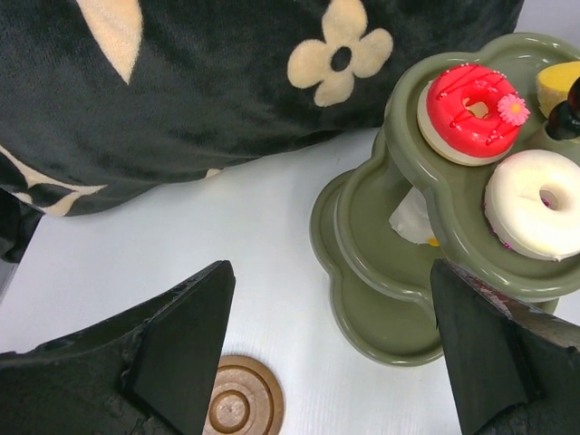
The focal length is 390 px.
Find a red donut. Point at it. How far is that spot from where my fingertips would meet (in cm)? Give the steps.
Where the fingertips would meet: pixel (331, 267), depth ≈ 14.9 cm
Red donut: pixel (473, 140), depth ≈ 23.6 cm
Forward = object depth - fingertip depth = 23.6 - 14.9 = 8.7 cm
Right of the fingertips ≈ 8.4 cm
Down from the fingertips ≈ -6.6 cm
Distance = √(forward² + right² + down²) = √(8.7² + 8.4² + (-6.6)²) = 13.8 cm
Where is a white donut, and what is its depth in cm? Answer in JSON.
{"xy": [546, 231], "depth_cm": 21.9}
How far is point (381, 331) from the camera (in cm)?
44.5
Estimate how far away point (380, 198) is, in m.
0.363
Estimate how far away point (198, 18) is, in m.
0.295
